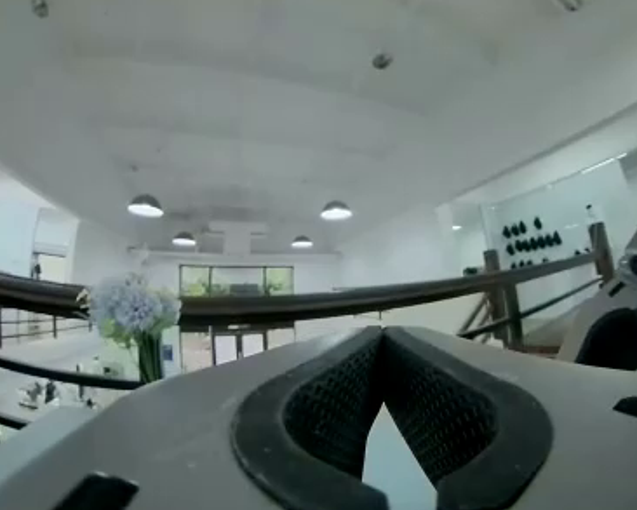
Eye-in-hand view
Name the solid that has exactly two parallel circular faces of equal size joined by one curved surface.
A cylinder

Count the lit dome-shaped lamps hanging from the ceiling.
There are four lit hanging lamps.

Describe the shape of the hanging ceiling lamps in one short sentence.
The hanging lamps are dome-shaped.

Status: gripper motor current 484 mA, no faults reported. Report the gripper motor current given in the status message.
484 mA

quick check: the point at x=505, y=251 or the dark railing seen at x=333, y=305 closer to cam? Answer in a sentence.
The dark railing seen at x=333, y=305 sits closer.

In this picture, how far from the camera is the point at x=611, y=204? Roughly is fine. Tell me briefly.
2.3 metres from the camera.

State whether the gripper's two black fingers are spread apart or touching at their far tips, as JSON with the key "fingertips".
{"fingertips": "touching"}

